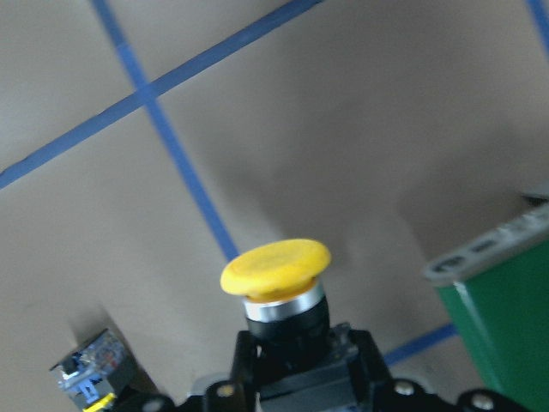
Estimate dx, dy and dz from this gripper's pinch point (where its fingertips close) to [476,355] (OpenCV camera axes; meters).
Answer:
(0.093, 0.021, 0.048)

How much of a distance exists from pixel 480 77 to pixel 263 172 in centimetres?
15.2

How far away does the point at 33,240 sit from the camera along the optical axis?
279 millimetres

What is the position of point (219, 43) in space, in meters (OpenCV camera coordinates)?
(-0.038, -0.105, 0.257)

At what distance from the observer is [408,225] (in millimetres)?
265

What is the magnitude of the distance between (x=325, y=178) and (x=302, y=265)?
12.7 cm

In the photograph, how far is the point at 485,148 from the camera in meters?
0.257

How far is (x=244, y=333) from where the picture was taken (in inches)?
5.99

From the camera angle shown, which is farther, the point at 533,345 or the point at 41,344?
the point at 41,344

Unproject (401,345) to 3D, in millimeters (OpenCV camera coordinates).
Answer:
(86, 97, 275)

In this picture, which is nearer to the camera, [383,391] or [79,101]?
[383,391]

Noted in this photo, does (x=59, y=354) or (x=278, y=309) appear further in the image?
(x=59, y=354)

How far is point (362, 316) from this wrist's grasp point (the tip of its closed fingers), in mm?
124

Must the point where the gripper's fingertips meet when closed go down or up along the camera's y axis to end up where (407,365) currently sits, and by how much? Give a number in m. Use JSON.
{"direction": "down", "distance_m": 0.053}

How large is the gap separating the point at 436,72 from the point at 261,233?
154 millimetres

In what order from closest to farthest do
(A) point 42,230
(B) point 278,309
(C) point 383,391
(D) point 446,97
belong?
1. (C) point 383,391
2. (B) point 278,309
3. (D) point 446,97
4. (A) point 42,230

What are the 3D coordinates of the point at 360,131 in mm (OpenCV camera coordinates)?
(54, -48, 260)

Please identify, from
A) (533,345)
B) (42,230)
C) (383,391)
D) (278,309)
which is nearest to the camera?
(383,391)

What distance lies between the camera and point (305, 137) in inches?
10.33

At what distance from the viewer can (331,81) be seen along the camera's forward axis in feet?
0.844

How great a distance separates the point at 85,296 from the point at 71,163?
0.310 ft

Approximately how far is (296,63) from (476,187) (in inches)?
5.62

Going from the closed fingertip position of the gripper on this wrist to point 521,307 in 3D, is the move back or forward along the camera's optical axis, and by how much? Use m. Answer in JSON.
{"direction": "forward", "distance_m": 0.036}

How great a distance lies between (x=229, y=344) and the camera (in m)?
0.282

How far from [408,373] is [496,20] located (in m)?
0.240

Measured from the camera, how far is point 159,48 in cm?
25.9

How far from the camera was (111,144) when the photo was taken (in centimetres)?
26.8
